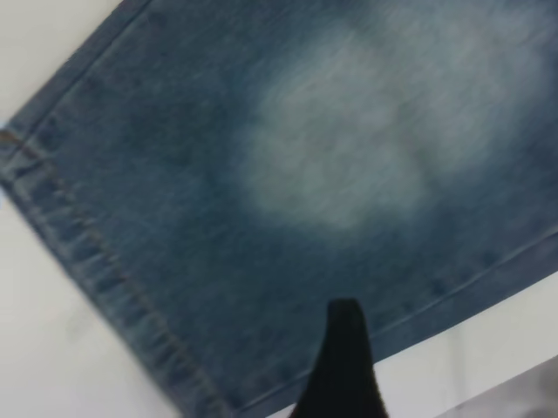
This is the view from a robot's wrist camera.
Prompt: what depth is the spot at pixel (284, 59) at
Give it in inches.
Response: 8.8 in

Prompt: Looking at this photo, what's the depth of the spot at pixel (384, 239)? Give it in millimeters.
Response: 237 mm

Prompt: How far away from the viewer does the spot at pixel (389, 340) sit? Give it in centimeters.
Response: 24.2 cm

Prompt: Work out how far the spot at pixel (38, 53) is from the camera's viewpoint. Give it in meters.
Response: 0.221 m

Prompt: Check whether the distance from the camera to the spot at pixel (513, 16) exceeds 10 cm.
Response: Yes

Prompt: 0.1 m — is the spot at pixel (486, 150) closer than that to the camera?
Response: No

